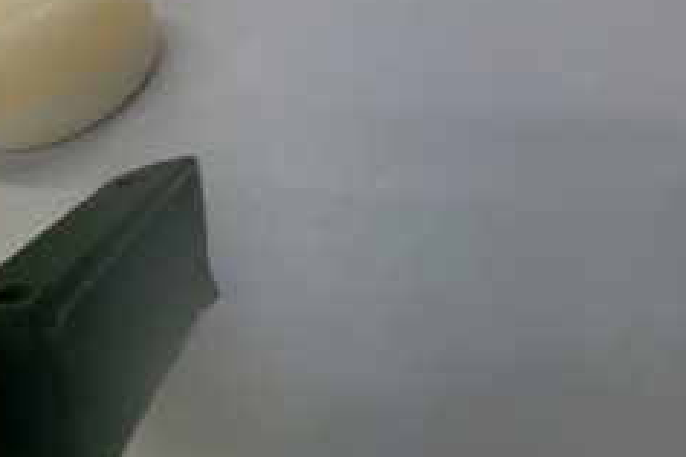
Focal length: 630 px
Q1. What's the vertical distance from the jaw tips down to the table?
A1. 2.8 centimetres.

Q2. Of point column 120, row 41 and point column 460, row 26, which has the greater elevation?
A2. Point column 120, row 41.

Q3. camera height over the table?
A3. 11.9 centimetres.

